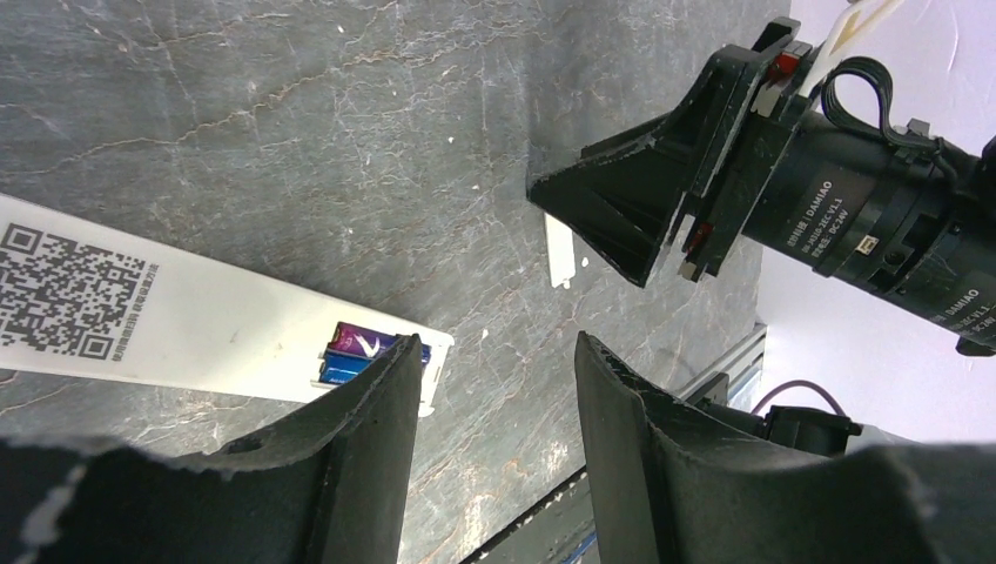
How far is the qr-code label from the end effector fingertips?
10.3 cm
